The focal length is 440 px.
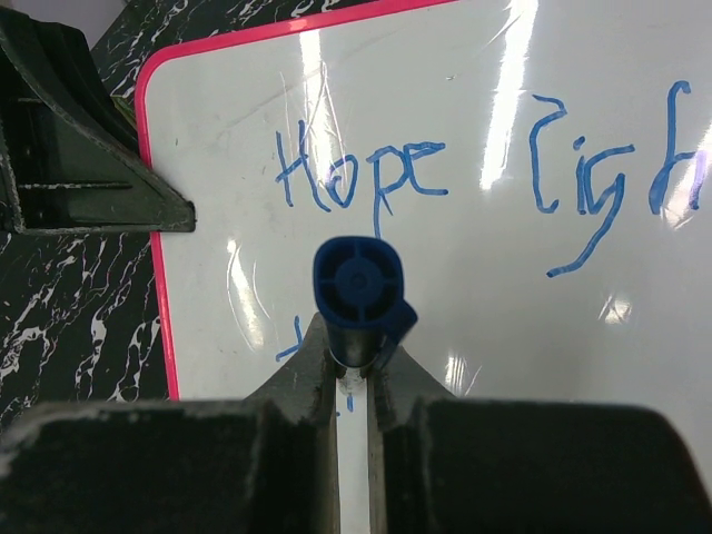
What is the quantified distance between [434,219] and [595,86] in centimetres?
7.9

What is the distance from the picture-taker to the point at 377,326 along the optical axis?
6.6 centimetres

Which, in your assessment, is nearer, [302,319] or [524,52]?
[524,52]

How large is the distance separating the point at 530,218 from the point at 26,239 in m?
0.526

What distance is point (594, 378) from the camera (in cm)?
17.6

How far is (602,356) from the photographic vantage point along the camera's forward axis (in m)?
0.175

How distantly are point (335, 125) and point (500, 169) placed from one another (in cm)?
7.5

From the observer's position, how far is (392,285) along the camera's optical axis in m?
0.064

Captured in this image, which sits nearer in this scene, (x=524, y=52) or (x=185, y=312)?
(x=524, y=52)

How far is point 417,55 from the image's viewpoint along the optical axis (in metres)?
0.182

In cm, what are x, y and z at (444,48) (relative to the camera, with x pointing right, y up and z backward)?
(3.5, 9.2, -17.8)

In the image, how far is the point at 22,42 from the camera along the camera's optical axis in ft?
0.635

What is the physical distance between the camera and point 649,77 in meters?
0.158

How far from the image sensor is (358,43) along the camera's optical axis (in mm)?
188

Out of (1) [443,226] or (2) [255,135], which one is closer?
(1) [443,226]

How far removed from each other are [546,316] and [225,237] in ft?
0.513

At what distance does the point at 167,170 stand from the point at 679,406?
256 millimetres

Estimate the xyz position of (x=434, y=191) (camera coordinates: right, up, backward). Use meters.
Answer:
(0.032, 0.034, -0.188)

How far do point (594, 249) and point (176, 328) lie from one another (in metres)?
0.210

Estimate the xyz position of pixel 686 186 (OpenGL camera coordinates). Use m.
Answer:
(0.121, 0.032, -0.160)

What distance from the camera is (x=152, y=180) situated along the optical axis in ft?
0.715
